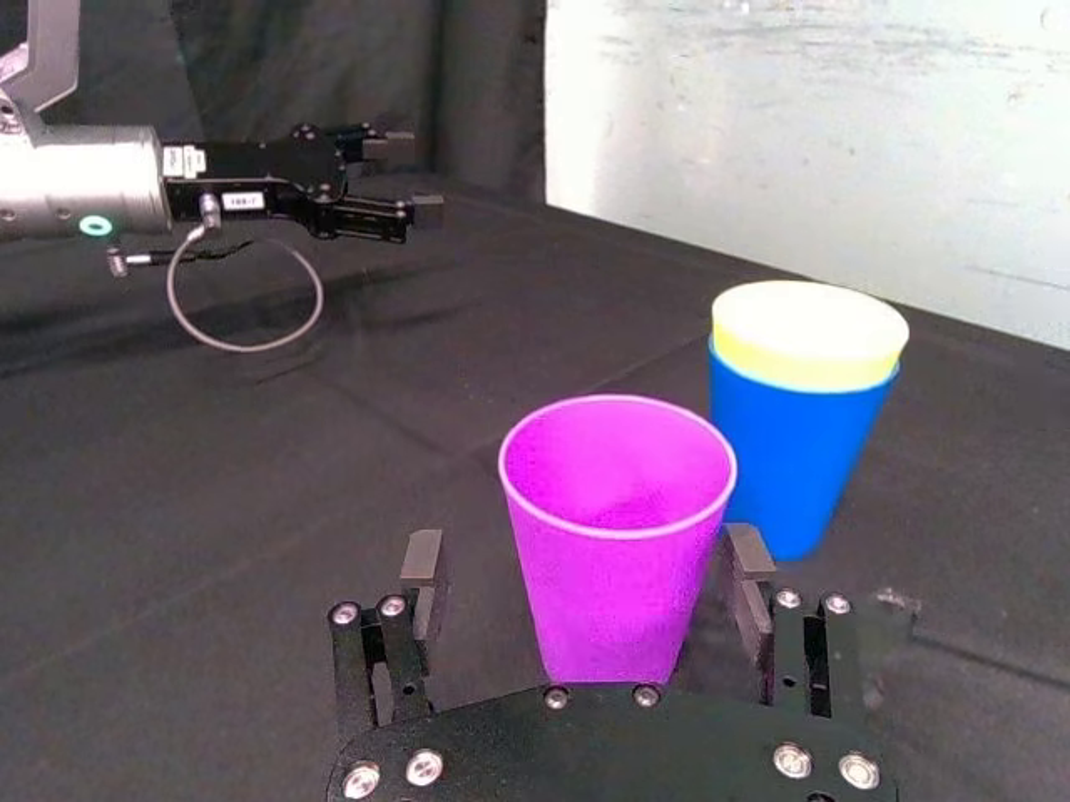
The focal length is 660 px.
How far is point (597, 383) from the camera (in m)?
0.378
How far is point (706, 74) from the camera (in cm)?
80.9
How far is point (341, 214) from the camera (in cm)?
37.1
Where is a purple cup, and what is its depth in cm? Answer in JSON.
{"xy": [619, 483], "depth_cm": 21.6}
